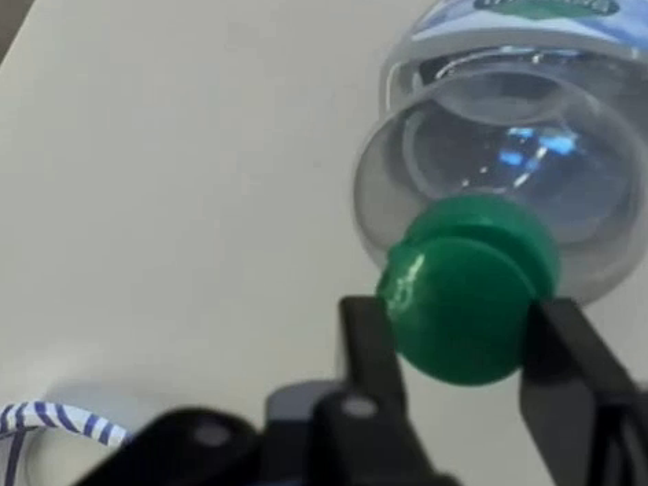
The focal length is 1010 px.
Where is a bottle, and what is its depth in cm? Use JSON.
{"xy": [541, 84], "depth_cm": 22.2}
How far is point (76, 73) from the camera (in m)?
0.450
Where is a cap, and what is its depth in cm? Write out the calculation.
Pixel: (467, 273)
Edges: (424, 371), (505, 200)
Size in the image = sqrt((505 - 424)^2 + (371 - 200)^2) = 189 px
True size ≈ 3.5 cm
Depth = focal length * true size / size in the image = 1010 * 3.5 / 189 = 18.7 cm
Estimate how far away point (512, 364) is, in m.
0.178
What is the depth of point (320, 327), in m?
0.472
